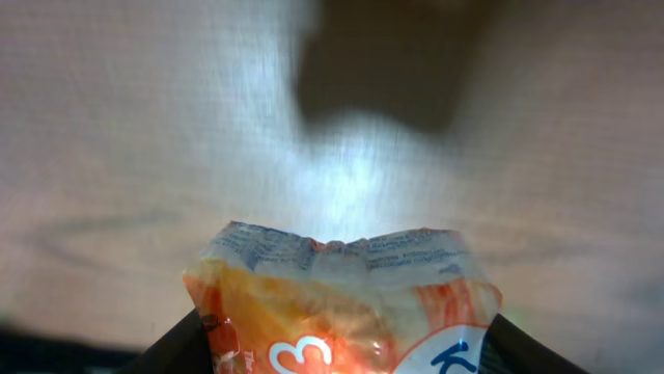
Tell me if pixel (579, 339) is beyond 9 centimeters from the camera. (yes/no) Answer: Yes
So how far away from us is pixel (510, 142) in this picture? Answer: It's about 11.6 centimeters away.
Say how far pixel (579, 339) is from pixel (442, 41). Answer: Roughly 21.5 centimeters.
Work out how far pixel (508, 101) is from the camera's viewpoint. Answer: Looks like 10.6 centimeters.
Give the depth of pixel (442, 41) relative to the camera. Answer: Roughly 9.6 centimeters from the viewpoint.
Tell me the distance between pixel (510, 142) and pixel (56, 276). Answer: Approximately 27.5 centimeters.
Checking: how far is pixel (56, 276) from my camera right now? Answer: It's roughly 22.0 centimeters from the lens.
